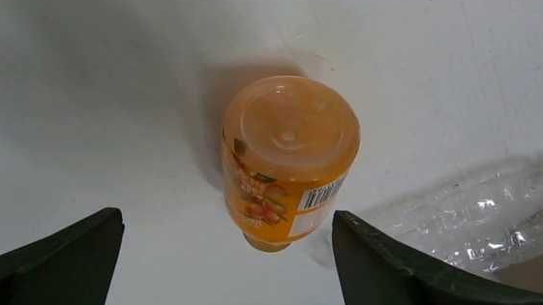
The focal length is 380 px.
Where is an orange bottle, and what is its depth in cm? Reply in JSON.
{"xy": [289, 128], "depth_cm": 16.8}
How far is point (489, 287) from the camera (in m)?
0.07
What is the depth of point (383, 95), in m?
0.23
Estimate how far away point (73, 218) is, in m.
0.26
